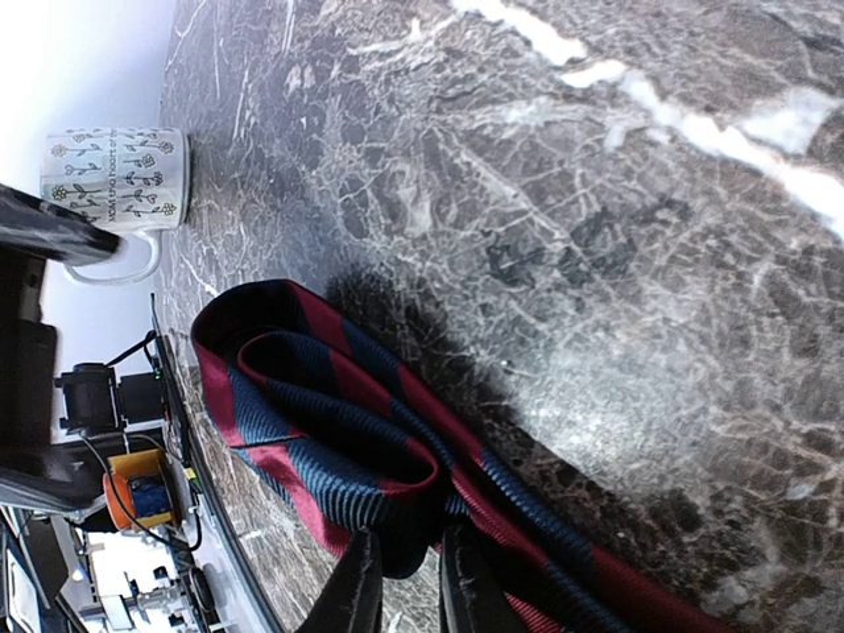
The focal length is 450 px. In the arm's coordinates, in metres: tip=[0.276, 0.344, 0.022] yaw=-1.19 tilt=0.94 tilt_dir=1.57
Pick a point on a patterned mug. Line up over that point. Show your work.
Patterned mug: pixel (112, 178)
Where the gripper would land: (452, 527)
Offset right in the picture ≈ -0.284 m
Offset up in the picture ≈ 0.129 m
Picture right, in the arm's axes = (cos(yaw), sin(yaw)) = (cos(-1.19), sin(-1.19)) = (0.372, -0.928)
Picture up, in the arm's axes = (-sin(yaw), cos(yaw)) = (0.928, 0.372)
Move = offset right × picture right + offset up × picture up = -0.284 × (0.372, -0.928) + 0.129 × (0.928, 0.372) = (0.014, 0.312) m
New position = tip + move = (0.276, 0.344) + (0.014, 0.312) = (0.290, 0.656) m
Length of the move = √(0.014² + 0.312²) = 0.312 m
Lined up before moving (within 0.02 m)? 0.312 ≥ 0.02, so no
